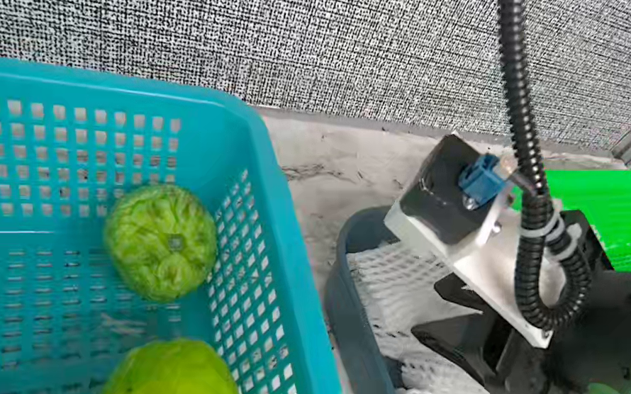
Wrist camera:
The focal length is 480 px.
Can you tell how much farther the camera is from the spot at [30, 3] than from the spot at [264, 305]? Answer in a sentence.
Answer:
The distance from the camera to the spot at [30, 3] exceeds that to the spot at [264, 305] by 5.2 inches.
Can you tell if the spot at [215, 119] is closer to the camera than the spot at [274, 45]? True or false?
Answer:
True.
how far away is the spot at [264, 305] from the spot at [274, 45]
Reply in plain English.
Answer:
Straight-line distance, the spot at [274, 45] to the spot at [264, 305]: 11.4 inches.
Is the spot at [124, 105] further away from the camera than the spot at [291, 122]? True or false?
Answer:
False.
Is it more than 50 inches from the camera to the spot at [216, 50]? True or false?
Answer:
False.
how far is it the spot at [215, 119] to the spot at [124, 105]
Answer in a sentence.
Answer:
The actual distance between the spot at [215, 119] and the spot at [124, 105] is close to 2.1 inches.
